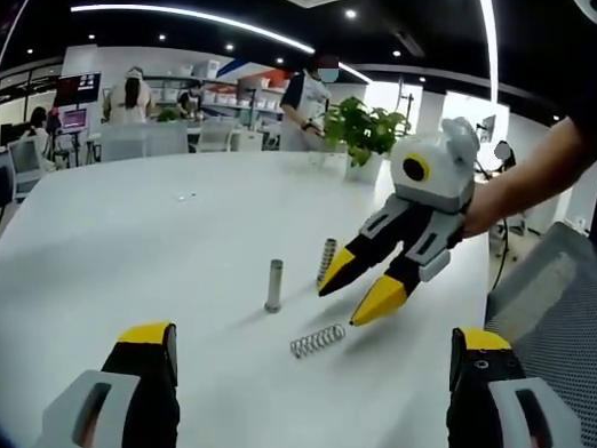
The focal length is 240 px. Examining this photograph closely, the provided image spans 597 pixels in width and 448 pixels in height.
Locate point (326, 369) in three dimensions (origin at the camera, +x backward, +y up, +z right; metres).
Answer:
(-0.175, -0.122, 0.021)

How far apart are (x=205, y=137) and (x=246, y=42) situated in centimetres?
338.9

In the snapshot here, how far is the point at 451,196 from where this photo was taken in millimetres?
174

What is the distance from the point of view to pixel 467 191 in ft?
0.585

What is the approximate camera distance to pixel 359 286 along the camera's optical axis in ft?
0.956

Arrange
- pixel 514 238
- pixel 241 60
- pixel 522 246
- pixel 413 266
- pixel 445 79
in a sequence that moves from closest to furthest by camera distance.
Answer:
1. pixel 413 266
2. pixel 522 246
3. pixel 514 238
4. pixel 445 79
5. pixel 241 60

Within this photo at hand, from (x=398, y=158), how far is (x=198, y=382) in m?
0.252

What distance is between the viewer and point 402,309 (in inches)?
10.02

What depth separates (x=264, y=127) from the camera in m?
4.724

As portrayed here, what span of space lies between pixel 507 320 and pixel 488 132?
3141 millimetres

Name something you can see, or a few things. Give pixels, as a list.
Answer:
- sprung pin [327, 261]

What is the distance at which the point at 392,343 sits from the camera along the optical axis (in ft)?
0.672

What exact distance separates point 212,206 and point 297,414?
0.423m

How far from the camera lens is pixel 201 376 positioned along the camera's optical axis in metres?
0.151

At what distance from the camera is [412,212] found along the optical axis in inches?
8.58

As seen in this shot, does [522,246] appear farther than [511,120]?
No

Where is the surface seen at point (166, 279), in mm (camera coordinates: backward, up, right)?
(-250, -65, -157)

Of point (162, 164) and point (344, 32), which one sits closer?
point (162, 164)
